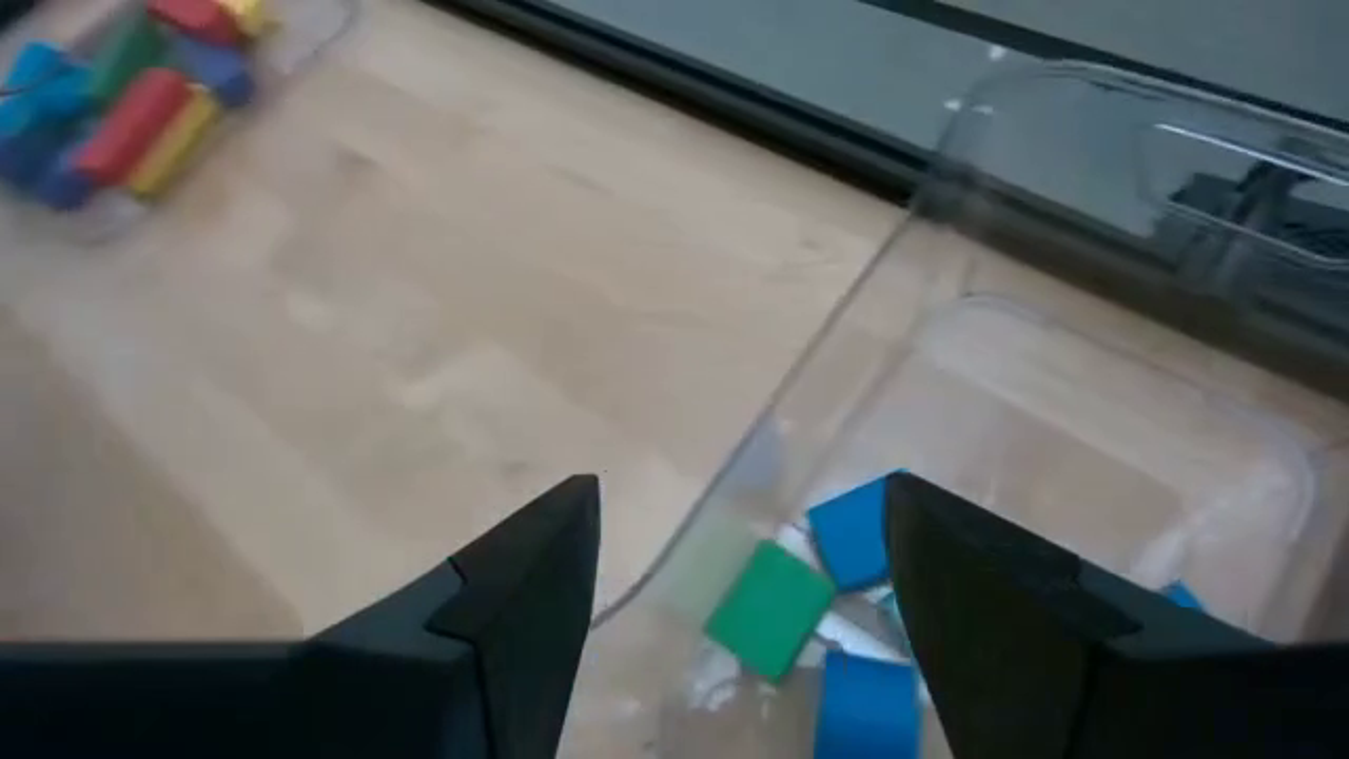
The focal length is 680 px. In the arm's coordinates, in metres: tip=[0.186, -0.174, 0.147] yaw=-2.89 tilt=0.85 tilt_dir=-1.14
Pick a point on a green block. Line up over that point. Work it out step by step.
Green block: at (780, 597)
Going straight down, the gripper lands at: (792, 618)
Error right in the picture ~ -0.003 m
Error up in the picture ~ 0.007 m
Picture right, in the arm's axes = (cos(yaw), sin(yaw)) = (cos(-2.89), sin(-2.89)) = (-0.969, -0.249)
Picture up, in the arm's axes = (-sin(yaw), cos(yaw)) = (0.249, -0.969)
Move = error right * picture right + error up * picture up = -0.003 * (-0.969, -0.249) + 0.007 * (0.249, -0.969) = (0.005, -0.006) m
Target = tip + move = (0.186, -0.174) + (0.005, -0.006) = (0.191, -0.180) m
Distance to move = sqrt(0.005**2 + (-0.006)**2) = 0.008 m
Lined up before the move (within 0.02 m)? 0.008 < 0.02, so yes
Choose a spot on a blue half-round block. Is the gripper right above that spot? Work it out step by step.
Blue half-round block: at (846, 517)
Going straight down, the gripper lands at: (792, 618)
Error right in the picture ~ 0.021 m
Error up in the picture ~ 0.034 m
Picture right, in the arm's axes = (cos(yaw), sin(yaw)) = (cos(-2.89), sin(-2.89)) = (-0.969, -0.249)
Picture up, in the arm's axes = (-sin(yaw), cos(yaw)) = (0.249, -0.969)
Move = error right * picture right + error up * picture up = 0.021 * (-0.969, -0.249) + 0.034 * (0.249, -0.969) = (-0.012, -0.038) m
Target = tip + move = (0.186, -0.174) + (-0.012, -0.038) = (0.174, -0.212) m
Distance to move = sqrt((-0.012)**2 + (-0.038)**2) = 0.040 m
Lined up (within 0.02 m)? 0.040 >= 0.02, so no
